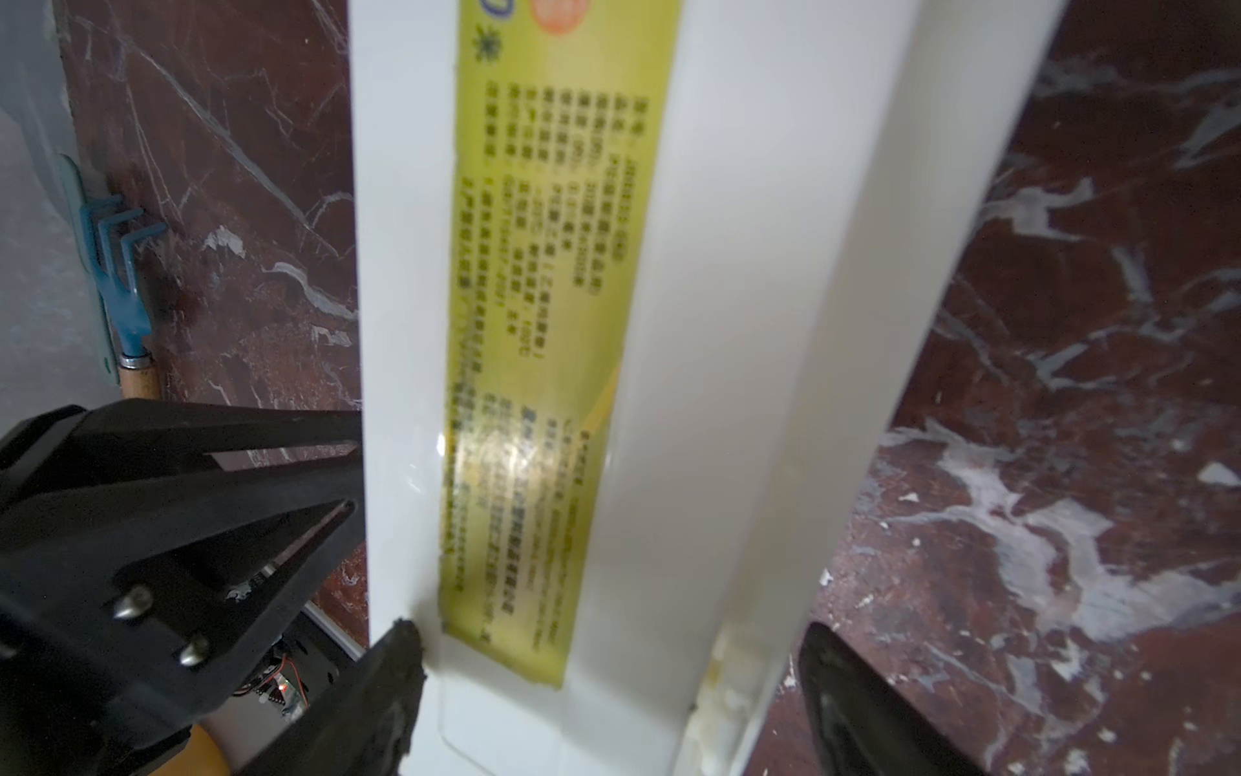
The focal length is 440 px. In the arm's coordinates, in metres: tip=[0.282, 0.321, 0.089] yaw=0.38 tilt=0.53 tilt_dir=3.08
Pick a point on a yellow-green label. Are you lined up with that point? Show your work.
Yellow-green label: at (551, 303)
Going straight down, the gripper lands at: (609, 638)
Error right in the image ~ 0.000 m
Error up in the image ~ 0.068 m
Image right, in the arm's axes = (cos(yaw), sin(yaw)) = (cos(0.38), sin(0.38)) = (0.929, 0.371)
Image up, in the arm's axes = (-sin(yaw), cos(yaw)) = (-0.371, 0.929)
Move = error right * image right + error up * image up = 0.000 * (0.929, 0.371) + 0.068 * (-0.371, 0.929) = (-0.025, 0.063) m
New position = tip + move = (0.282, 0.321) + (-0.025, 0.063) = (0.257, 0.384) m
Length of the move = sqrt((-0.025)**2 + 0.063**2) = 0.068 m
Lined up (within 0.02 m)? 0.068 >= 0.02, so no
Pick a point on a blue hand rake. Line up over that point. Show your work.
Blue hand rake: at (127, 311)
Going straight down, the gripper lands at: (609, 638)
Error right in the image ~ -0.437 m
Error up in the image ~ 0.044 m
Image right, in the arm's axes = (cos(yaw), sin(yaw)) = (cos(0.38), sin(0.38)) = (0.929, 0.371)
Image up, in the arm's axes = (-sin(yaw), cos(yaw)) = (-0.371, 0.929)
Move = error right * image right + error up * image up = -0.437 * (0.929, 0.371) + 0.044 * (-0.371, 0.929) = (-0.422, -0.121) m
New position = tip + move = (0.282, 0.321) + (-0.422, -0.121) = (-0.140, 0.200) m
Length of the move = sqrt((-0.422)**2 + (-0.121)**2) = 0.439 m
Lined up before moving (within 0.02 m)? 0.439 >= 0.02, so no
